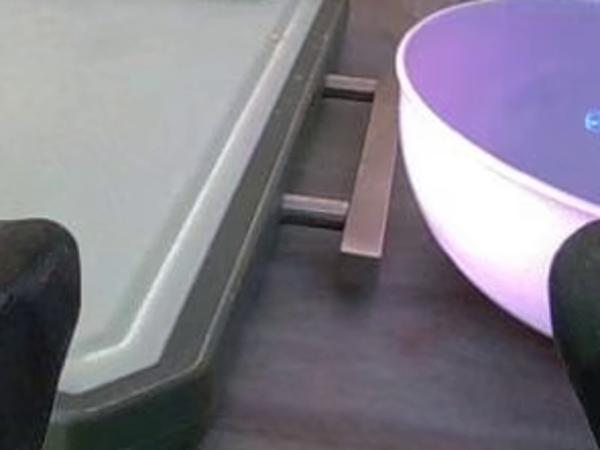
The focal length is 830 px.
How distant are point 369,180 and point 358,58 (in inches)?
5.48

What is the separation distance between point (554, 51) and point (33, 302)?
0.213 metres

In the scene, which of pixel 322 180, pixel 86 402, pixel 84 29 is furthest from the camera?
pixel 84 29

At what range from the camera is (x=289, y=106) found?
0.278m

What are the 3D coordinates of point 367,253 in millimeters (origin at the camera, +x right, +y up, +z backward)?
(17, -7, -215)

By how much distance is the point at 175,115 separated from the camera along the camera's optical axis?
0.264m

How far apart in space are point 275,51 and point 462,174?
154 mm

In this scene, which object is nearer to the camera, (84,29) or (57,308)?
(57,308)

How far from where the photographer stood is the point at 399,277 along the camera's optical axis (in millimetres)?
234

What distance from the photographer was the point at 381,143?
0.271 m

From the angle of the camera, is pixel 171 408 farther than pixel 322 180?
No

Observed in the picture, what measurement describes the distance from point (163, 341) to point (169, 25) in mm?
185

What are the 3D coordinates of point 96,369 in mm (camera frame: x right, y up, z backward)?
(-42, -29, -167)

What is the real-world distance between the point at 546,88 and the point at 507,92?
15 millimetres

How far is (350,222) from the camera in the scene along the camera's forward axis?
0.751ft

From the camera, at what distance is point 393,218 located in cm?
25.7

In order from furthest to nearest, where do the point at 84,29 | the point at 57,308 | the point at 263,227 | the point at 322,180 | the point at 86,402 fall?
the point at 84,29 → the point at 322,180 → the point at 263,227 → the point at 86,402 → the point at 57,308

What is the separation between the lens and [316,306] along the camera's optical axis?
8.74 inches

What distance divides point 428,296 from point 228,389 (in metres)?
0.065

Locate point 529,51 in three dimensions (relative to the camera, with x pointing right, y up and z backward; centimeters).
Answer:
(7.0, 5.3, -25.3)

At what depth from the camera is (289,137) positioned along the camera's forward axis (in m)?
0.261

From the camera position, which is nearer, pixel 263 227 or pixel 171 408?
pixel 171 408

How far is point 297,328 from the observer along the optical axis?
8.42 inches
